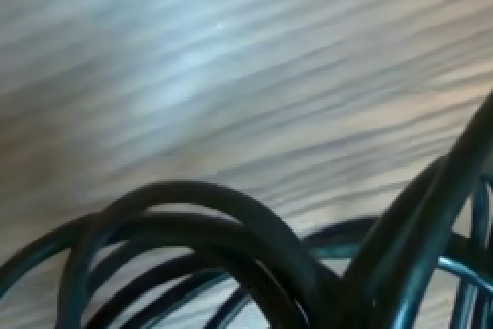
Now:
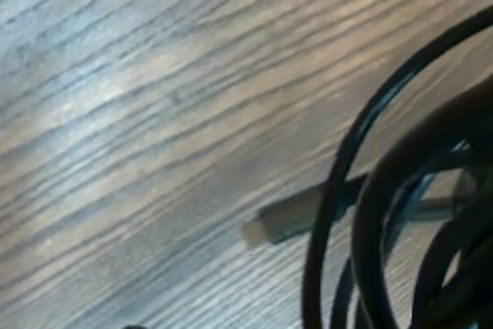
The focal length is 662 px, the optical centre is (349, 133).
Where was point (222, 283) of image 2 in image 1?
out of view
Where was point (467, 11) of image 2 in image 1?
out of view
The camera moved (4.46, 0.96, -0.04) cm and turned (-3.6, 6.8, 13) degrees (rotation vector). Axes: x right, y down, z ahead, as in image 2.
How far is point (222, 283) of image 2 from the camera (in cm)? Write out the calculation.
In image 1: out of view, so can't triangulate
Depth by eye ≈ 27.0 cm
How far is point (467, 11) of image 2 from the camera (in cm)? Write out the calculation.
In image 1: out of view, so can't triangulate
Depth by eye ≈ 32.4 cm
